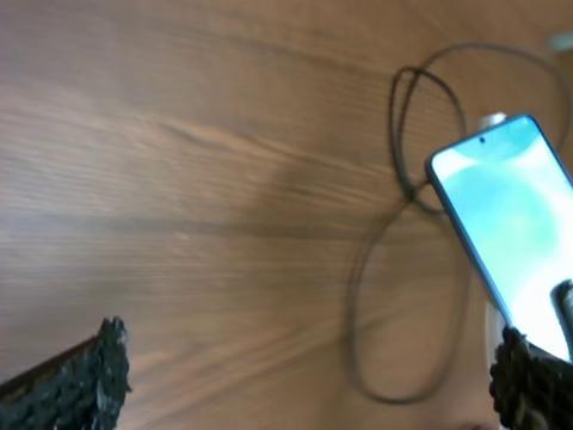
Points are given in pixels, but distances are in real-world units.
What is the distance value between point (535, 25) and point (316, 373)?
85.1 cm

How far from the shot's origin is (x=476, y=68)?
59.8cm

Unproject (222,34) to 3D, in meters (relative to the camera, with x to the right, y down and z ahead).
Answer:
(-0.050, -0.144, 0.312)

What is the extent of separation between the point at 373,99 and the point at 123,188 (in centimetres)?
28.7

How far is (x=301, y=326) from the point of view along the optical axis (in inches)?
14.07

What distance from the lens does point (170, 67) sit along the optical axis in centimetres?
28.4

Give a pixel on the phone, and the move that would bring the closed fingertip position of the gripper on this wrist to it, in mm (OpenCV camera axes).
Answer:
[530, 221], offset (131, -30, 112)

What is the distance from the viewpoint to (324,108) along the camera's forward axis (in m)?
0.38

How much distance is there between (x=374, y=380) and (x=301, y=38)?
1.199 feet

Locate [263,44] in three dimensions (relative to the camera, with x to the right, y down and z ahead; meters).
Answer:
(-0.020, -0.147, 0.336)

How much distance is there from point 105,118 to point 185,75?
68 millimetres

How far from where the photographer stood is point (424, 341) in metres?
0.49

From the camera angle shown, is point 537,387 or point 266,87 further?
point 266,87

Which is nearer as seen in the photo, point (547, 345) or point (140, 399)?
point (547, 345)

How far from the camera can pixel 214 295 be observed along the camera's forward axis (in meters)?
0.30

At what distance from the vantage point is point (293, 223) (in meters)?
0.35

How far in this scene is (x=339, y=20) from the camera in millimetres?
397

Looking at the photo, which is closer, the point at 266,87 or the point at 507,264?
the point at 507,264
